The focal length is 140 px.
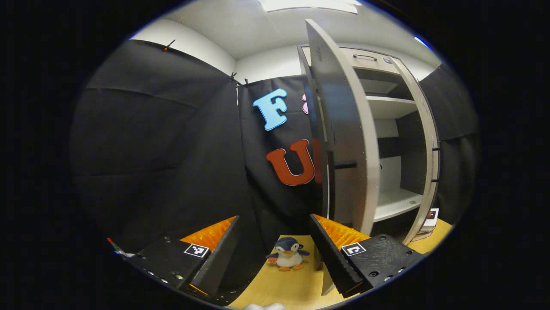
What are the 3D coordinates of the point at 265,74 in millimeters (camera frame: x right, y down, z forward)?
(-136, -1017, 1253)

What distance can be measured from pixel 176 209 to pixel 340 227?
67.0cm

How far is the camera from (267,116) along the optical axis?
3.135ft

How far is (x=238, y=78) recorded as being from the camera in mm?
1331

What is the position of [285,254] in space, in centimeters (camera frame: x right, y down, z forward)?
(3.1, 47.4, 46.3)

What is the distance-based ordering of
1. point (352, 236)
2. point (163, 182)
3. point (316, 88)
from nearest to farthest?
point (352, 236), point (316, 88), point (163, 182)

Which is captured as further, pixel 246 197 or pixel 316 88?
pixel 246 197

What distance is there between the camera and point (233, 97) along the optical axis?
87.7 centimetres

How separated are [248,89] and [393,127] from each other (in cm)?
105.8

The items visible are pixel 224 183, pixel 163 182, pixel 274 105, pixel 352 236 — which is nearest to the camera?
pixel 352 236

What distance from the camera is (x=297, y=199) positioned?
93.8 centimetres

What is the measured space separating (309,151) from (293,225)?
2.134 ft

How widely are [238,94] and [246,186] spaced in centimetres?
80.3

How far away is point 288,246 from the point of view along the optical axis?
1.519 feet

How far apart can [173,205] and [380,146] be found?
1.039 metres

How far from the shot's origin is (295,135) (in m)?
0.923

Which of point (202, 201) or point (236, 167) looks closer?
point (202, 201)

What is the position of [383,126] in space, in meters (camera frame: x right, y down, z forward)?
(0.541, -0.179, 0.542)

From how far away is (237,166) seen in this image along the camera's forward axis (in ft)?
2.937

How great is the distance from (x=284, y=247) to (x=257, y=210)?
55.6 cm

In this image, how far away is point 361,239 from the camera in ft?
0.253

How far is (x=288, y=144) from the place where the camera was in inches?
36.67

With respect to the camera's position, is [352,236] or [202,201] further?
[202,201]
